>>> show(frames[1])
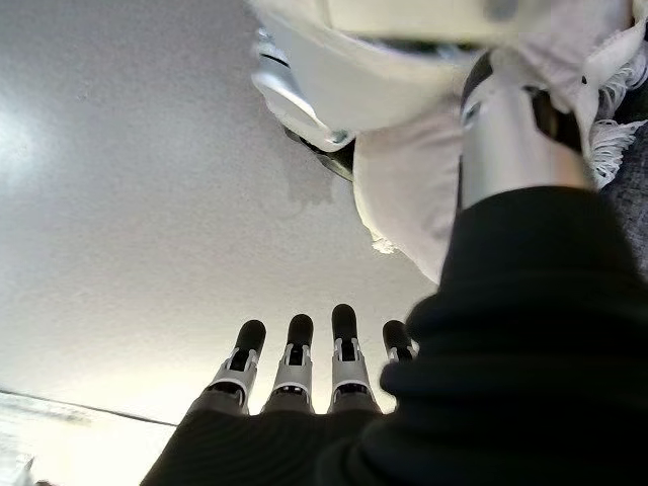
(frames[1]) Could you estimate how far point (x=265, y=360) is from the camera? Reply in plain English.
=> The photo places point (x=265, y=360) at a depth of 58.0cm.
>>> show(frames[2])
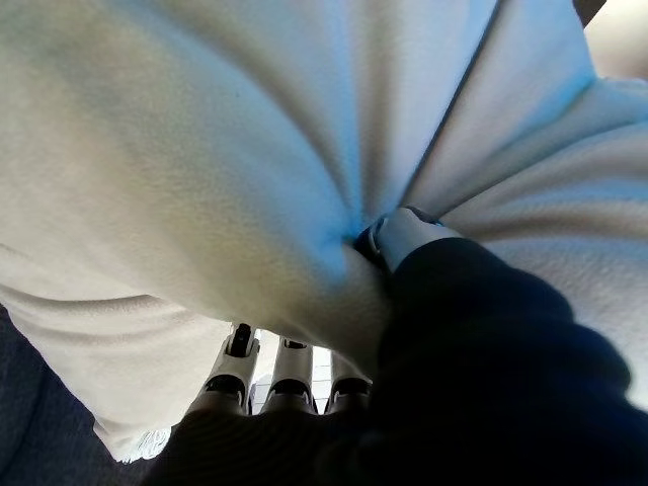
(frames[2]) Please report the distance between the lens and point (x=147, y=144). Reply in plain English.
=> Relative to the camera, point (x=147, y=144) sits at a depth of 8.2cm.
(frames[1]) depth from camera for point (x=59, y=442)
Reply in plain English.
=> Relative to the camera, point (x=59, y=442) sits at a depth of 55.9cm.
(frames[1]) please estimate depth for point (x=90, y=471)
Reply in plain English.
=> The distance between the lens and point (x=90, y=471) is 53.8cm.
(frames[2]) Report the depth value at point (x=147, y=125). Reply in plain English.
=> Point (x=147, y=125) lies at roughly 8.2cm from the camera.
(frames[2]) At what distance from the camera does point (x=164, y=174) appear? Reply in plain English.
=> The depth of point (x=164, y=174) is 8.3cm.
